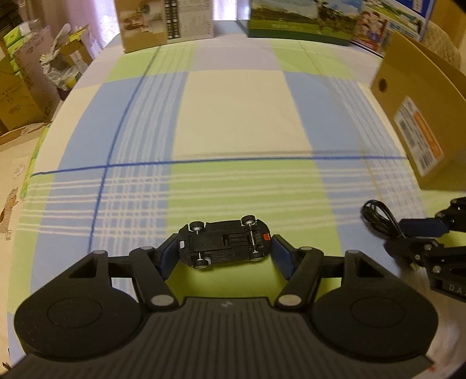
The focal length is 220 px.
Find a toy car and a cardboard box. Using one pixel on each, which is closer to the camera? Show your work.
Toy car: at (235, 240), depth ≈ 14.7 cm
Cardboard box: at (148, 24), depth ≈ 30.1 cm
Compare the depths: 14.7 < 30.1
Closer to the camera: toy car
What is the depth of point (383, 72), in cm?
25.3
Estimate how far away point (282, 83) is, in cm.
28.7
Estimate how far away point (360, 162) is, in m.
0.22
